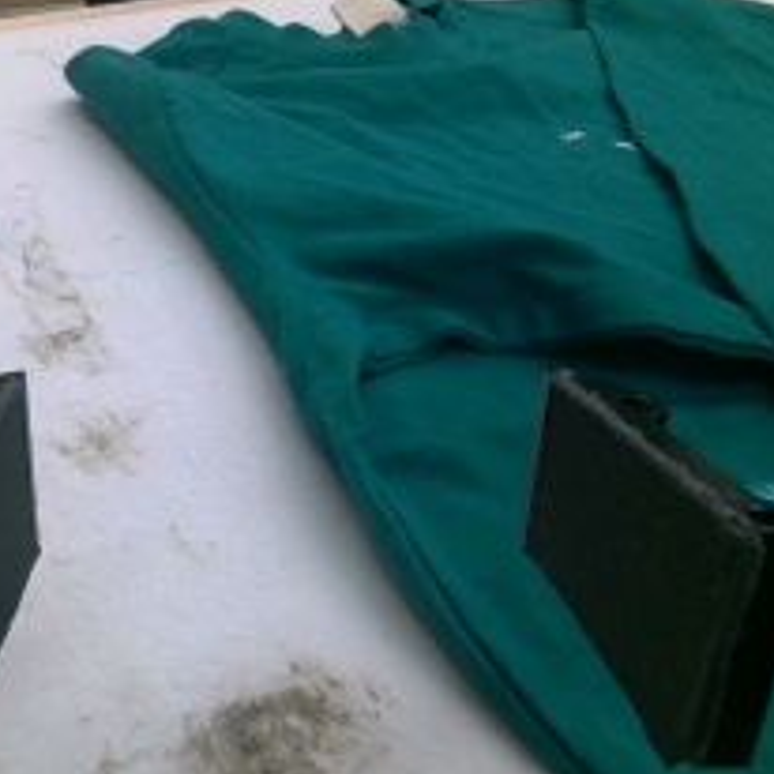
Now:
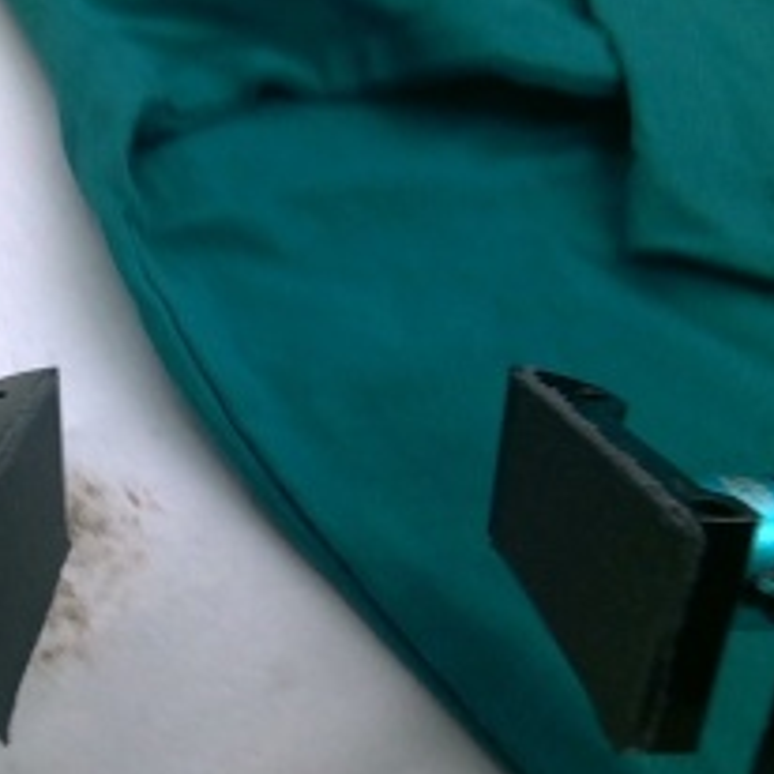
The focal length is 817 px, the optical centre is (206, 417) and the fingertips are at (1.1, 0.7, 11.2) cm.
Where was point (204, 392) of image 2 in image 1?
[438, 598]
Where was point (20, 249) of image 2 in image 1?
[247, 464]
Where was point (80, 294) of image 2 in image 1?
[305, 507]
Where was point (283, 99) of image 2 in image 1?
[462, 350]
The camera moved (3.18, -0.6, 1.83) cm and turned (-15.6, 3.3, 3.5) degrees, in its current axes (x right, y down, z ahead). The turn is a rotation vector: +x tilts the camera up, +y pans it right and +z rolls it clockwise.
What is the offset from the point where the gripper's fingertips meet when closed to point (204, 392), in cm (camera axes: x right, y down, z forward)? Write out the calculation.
In image 1: (438, 598)
Lens distortion: small
Corrected for the turn = (438, 598) rotated by (15.6, -3.3, -3.5) degrees = (387, 359)
Disparity in x = 387 - 204 = 183 px
Pixels from centre = 387 - 206 = 181 px
Depth = (focal length × move right - pixels from centre × move ahead) / disparity = (817 × 3.18 - 181 × 1.83) / 183 = (2598.06 - 331.23) / 183 = 2266.83 / 183 = 12.4 cm
Right of the camera = (x - centre x) × depth / focal length = (204 - 206) × 12.4 / 817 = 0.0 cm
Down from the camera = (y - centre y) × depth / focal length = (392 - 417) × 12.4 / 817 = -0.4 cm
Offset = (right, down, depth) - fingertips = (0.0, -0.4, 12.4) - (1.1, 0.7, 11.2) = (-1.1, -1.1, 1.2) cm
Would the fingertips close on that exact spot? maybe
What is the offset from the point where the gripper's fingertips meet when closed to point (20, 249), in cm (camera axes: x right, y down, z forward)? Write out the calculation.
In image 1: (247, 464)
Lens distortion: small
Corrected for the turn = (247, 464) rotated by (15.6, -3.3, -3.5) degrees = (196, 238)
Disparity in x = 196 - 20 = 176 px
Pixels from centre = 196 - 206 = -10 px
Depth = (focal length × move right - pixels from centre × move ahead) / disparity = (817 × 3.18 - (-10) × 1.83) / 176 = (2598.06 - (-18.3)) / 176 = 2616.36 / 176 = 14.9 cm
Right of the camera = (x - centre x) × depth / focal length = (20 - 206) × 14.9 / 817 = -3.4 cm
Down from the camera = (y - centre y) × depth / focal length = (249 - 417) × 14.9 / 817 = -3.1 cm
Offset = (right, down, depth) - fingertips = (-3.4, -3.1, 14.9) - (1.1, 0.7, 11.2) = (-4.5, -3.8, 3.7) cm
Would the fingertips close on that exact spot? no
